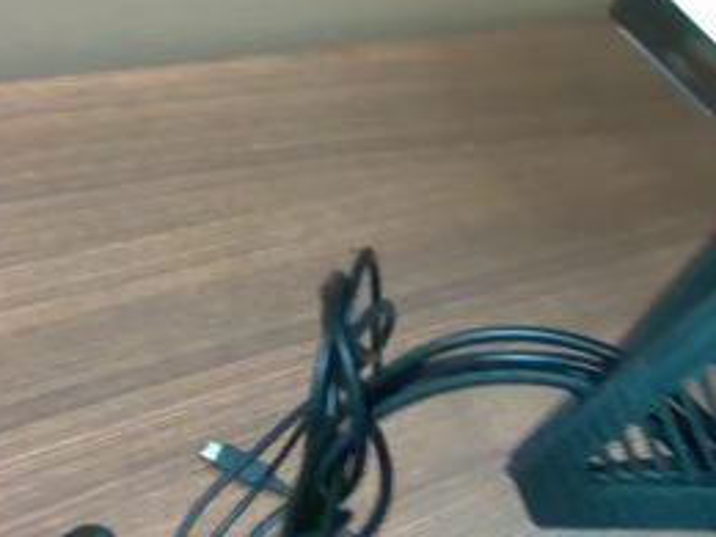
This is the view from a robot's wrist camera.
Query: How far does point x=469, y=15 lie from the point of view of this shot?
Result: About 72.1 centimeters.
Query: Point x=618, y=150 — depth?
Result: Point x=618, y=150 sits about 66.8 centimeters away.
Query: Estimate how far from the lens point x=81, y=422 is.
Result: The depth is 42.9 centimeters.
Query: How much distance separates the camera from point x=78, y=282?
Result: About 47.9 centimeters from the camera.
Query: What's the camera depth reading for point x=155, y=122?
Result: It's 56.6 centimeters away.
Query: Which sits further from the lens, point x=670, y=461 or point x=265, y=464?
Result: Point x=265, y=464 lies farther out.
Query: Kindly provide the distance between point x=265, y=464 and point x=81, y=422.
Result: Looks like 8.6 centimeters.
